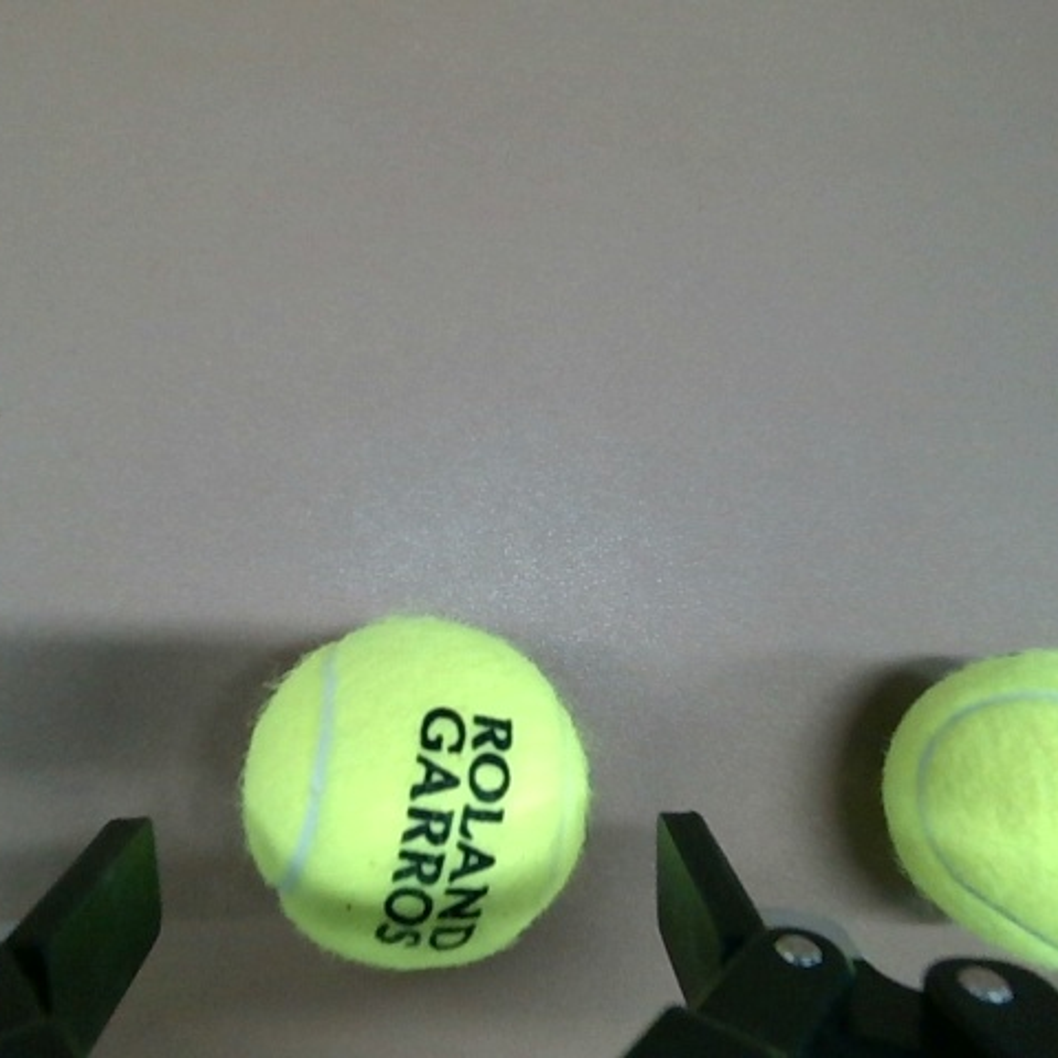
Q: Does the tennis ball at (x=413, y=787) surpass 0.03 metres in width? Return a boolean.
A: True
